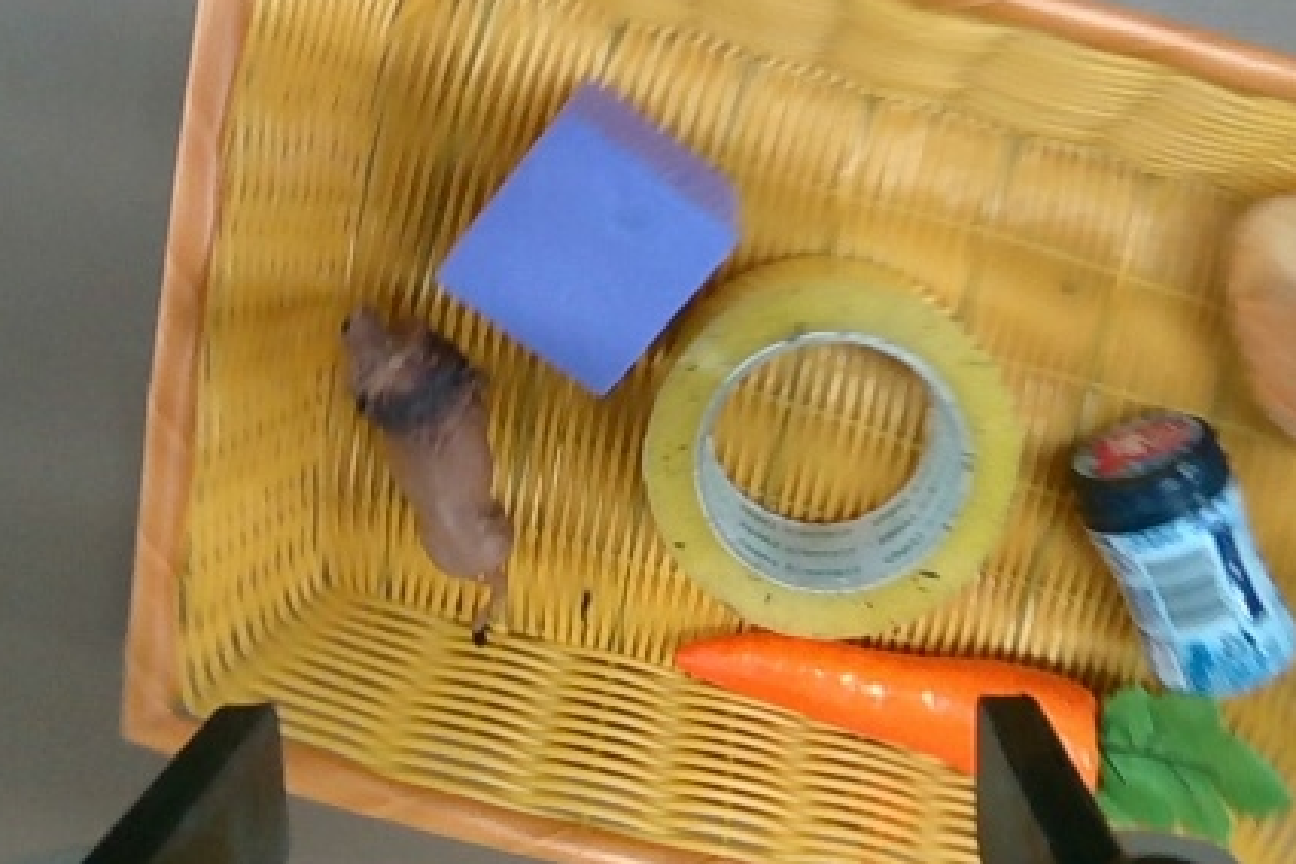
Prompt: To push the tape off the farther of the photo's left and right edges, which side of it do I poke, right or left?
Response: right

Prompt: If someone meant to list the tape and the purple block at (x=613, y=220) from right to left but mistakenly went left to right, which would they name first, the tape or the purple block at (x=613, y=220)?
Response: the purple block

